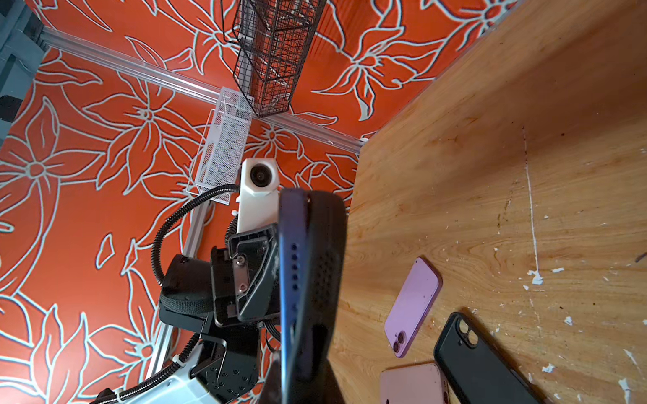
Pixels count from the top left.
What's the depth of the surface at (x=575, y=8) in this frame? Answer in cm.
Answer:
34.9 centimeters
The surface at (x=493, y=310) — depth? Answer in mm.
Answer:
334 millimeters
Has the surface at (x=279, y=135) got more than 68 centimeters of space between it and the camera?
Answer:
yes
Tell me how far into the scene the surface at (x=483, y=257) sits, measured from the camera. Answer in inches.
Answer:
14.5 inches
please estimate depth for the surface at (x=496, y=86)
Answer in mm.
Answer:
429 millimeters
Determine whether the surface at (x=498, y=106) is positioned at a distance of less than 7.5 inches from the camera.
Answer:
no
